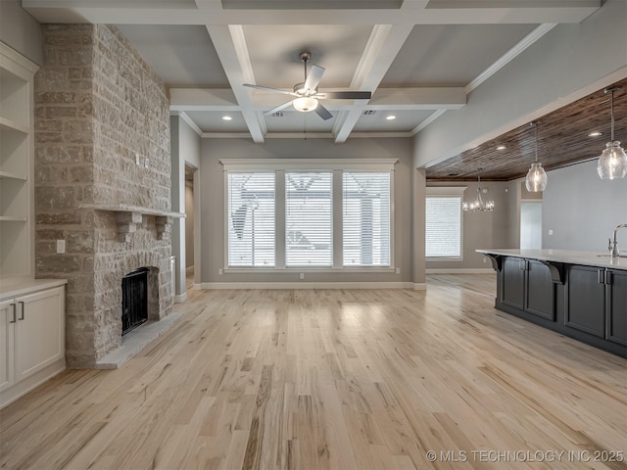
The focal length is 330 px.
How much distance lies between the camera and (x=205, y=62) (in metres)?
4.16

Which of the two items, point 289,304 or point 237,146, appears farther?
point 237,146

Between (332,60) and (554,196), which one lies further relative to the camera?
(554,196)

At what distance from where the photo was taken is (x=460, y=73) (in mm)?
4488

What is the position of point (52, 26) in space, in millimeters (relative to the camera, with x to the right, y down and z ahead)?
(-2470, -1969, 3105)

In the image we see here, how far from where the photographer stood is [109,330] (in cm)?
332

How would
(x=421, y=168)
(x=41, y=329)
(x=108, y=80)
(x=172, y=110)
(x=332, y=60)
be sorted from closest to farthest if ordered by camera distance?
1. (x=41, y=329)
2. (x=108, y=80)
3. (x=332, y=60)
4. (x=172, y=110)
5. (x=421, y=168)

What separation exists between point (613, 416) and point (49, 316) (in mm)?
4480

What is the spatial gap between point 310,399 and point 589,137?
6007 mm

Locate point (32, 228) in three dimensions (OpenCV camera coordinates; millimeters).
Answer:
(-2595, -59, 3035)

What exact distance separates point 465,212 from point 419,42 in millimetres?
7151

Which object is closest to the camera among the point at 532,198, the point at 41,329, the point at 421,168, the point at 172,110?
the point at 41,329

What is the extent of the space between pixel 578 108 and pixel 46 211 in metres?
5.79

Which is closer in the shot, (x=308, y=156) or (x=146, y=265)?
(x=146, y=265)

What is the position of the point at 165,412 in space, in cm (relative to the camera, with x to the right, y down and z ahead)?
(-106, 127, 235)

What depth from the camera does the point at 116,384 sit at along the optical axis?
2795 millimetres

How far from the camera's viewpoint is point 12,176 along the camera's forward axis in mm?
2814

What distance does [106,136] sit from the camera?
3.33 m

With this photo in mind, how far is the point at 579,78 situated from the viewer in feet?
9.80

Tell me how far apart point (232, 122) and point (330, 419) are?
572cm

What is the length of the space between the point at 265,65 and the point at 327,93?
1.01m

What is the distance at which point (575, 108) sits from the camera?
384cm

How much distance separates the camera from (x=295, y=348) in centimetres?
362
